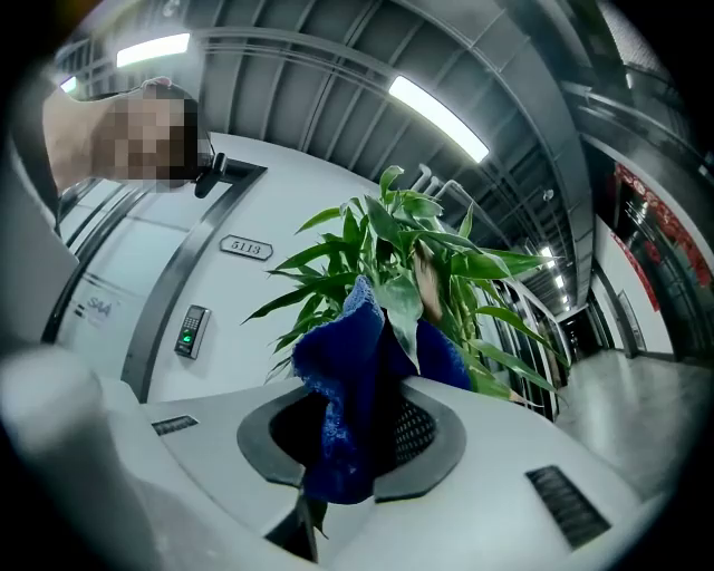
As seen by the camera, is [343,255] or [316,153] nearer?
[343,255]

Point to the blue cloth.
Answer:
[340, 402]

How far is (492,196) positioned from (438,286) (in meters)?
2.730

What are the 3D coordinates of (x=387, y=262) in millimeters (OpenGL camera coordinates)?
(66, 50, -357)

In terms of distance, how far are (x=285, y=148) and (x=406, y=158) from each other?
136.6 centimetres

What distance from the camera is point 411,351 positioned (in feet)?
0.318

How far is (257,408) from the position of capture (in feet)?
0.174

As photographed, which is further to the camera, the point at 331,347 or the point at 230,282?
the point at 230,282

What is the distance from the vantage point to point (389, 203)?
15.02 inches

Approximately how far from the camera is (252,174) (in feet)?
3.256

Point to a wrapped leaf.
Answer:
(399, 307)

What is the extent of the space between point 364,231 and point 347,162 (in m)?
1.873

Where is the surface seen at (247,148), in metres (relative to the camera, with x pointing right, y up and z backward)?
(-1.064, 1.333, -1.200)

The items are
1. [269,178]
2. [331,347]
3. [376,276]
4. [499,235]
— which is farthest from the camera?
[499,235]

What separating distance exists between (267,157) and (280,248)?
1.161 meters

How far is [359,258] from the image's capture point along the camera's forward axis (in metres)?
0.415

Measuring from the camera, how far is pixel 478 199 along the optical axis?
1927 millimetres

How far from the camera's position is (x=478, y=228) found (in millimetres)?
2217

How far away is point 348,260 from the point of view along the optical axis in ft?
1.386
